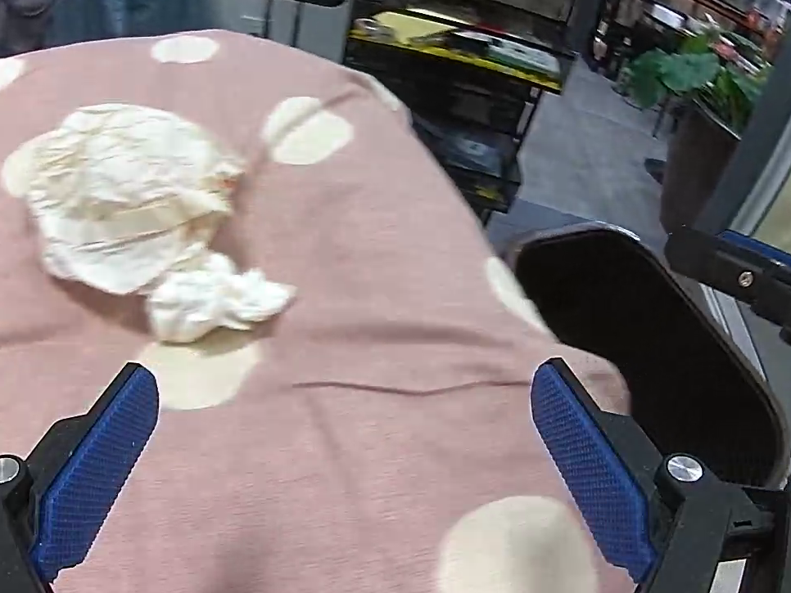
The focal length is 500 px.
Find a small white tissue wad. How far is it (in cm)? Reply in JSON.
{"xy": [219, 303], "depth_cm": 25.1}
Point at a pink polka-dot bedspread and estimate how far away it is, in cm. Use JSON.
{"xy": [329, 465], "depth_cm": 17.9}
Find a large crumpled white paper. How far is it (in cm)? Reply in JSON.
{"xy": [124, 195], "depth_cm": 27.2}
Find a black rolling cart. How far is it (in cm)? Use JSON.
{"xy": [460, 40], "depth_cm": 65.7}
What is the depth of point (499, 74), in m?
0.680
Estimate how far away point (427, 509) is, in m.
0.161
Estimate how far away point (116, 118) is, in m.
0.300
